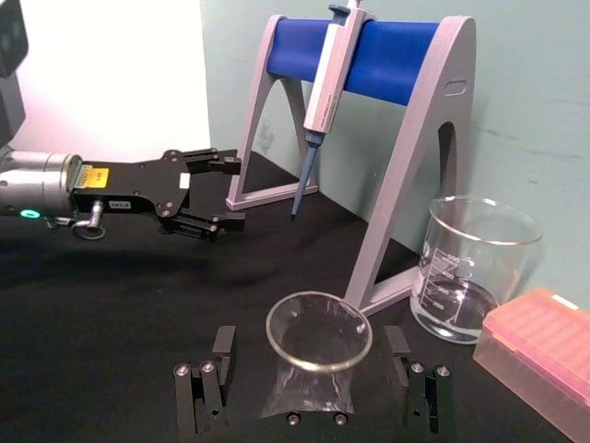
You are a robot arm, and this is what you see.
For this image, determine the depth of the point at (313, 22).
Around 16.5 in.
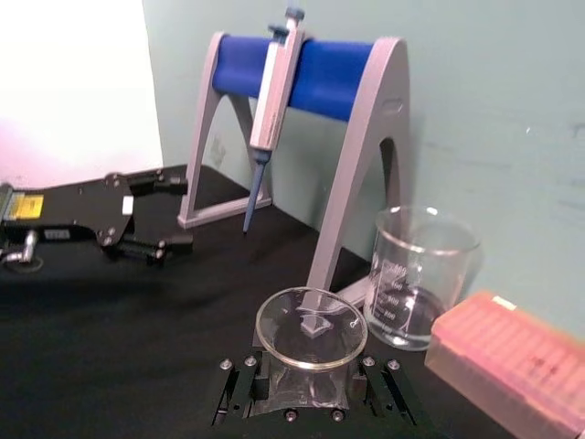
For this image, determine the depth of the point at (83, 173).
Around 37.9 in.
